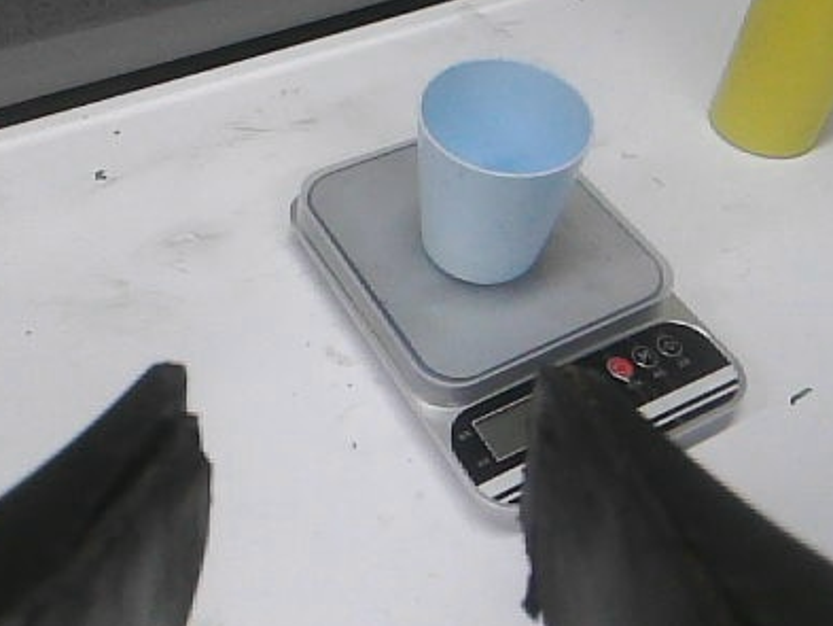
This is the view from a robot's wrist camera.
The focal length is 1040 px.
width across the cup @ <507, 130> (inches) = 2.6
